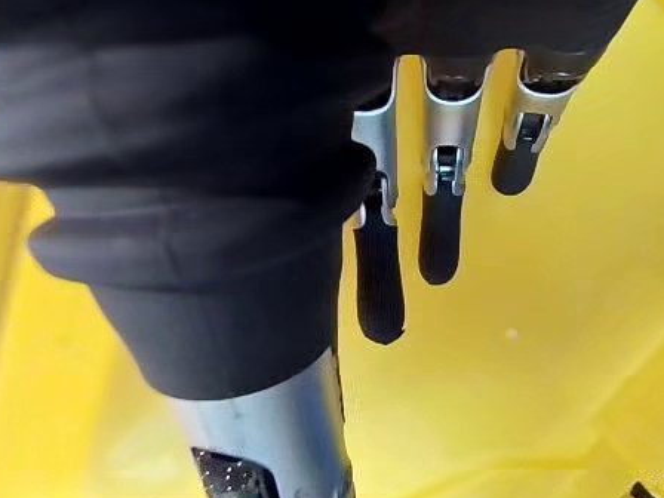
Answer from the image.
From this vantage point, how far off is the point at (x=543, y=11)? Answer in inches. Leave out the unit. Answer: 2.9
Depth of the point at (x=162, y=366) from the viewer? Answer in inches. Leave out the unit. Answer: 2.4
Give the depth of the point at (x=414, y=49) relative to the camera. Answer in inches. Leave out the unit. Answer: 3.1
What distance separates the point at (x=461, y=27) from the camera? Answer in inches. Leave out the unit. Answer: 2.9
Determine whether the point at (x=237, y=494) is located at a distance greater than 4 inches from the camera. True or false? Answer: false
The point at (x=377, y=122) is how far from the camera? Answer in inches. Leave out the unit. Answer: 4.5
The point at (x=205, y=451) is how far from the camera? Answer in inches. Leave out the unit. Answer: 2.7
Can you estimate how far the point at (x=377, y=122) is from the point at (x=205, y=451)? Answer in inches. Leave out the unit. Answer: 3.3
